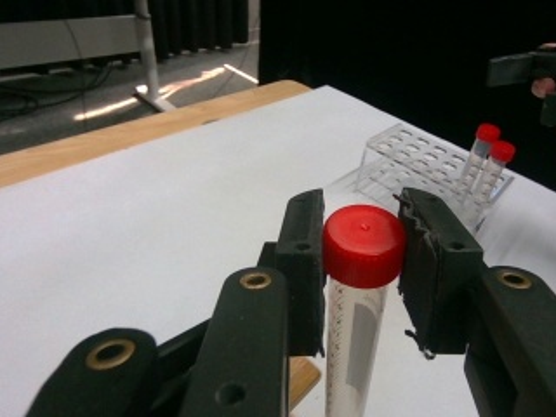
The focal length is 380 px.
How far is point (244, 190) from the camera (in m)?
0.447
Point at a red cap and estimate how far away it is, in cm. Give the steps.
Location: (364, 238)
Opposite edges: (364, 205), (364, 287)
Apparent span = 287 − 205 = 82 px
True span ≈ 1.9 cm
Depth = focal length × true span ÷ apparent span = 380 × 1.9 ÷ 82 = 8.8 cm
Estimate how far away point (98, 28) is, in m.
1.547
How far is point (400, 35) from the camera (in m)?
1.179
